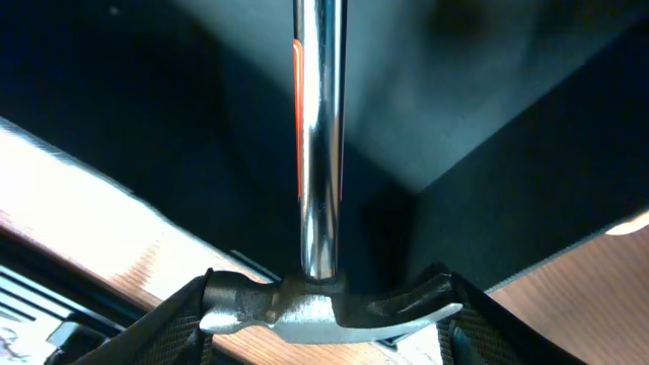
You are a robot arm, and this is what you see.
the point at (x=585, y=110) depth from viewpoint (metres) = 0.132
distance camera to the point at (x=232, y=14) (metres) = 0.144
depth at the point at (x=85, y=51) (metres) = 0.131
